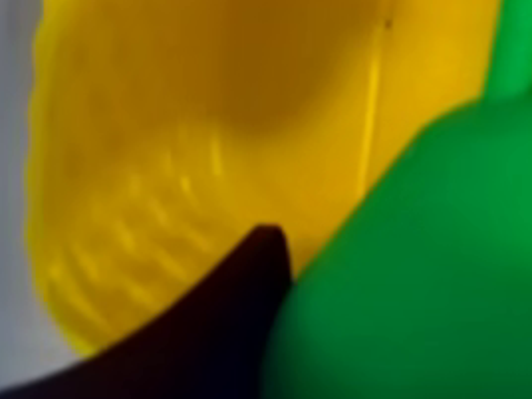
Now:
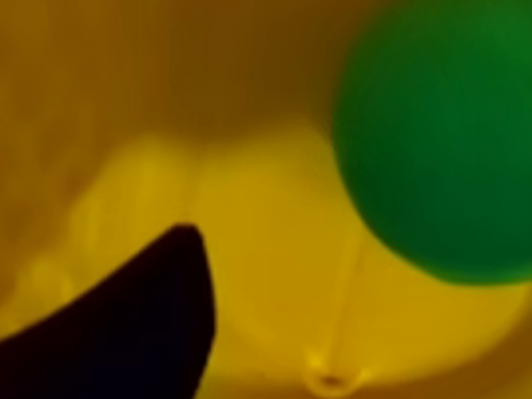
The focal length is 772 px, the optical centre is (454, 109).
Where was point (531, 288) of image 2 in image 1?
hidden
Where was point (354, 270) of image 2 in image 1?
[376, 142]
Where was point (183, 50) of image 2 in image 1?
out of view
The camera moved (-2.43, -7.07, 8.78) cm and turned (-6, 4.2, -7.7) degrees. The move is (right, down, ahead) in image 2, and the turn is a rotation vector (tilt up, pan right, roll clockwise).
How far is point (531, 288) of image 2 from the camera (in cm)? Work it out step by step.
Match in image 1: hidden, so can't triangulate
Estimated depth ≈ 22.7 cm
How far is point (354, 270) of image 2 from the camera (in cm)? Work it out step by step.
Match in image 1: (376, 142)
Lens distortion: small
Without the rotation = (376, 142) rotated by (6, -4.2, 7.7) degrees = (320, 46)
Disparity in y = 46 − 270 = -224 px
Pixels from centre = 46 − 109 = -63 px
Depth = (focal length × move down − pixels from centre × move ahead) ÷ disparity = (772 × (-7.07) − (-63) × 8.78) ÷ (-224) = (-5458.04 − (-553.14)) ÷ (-224) = -4904.9 ÷ (-224) = 21.9 cm
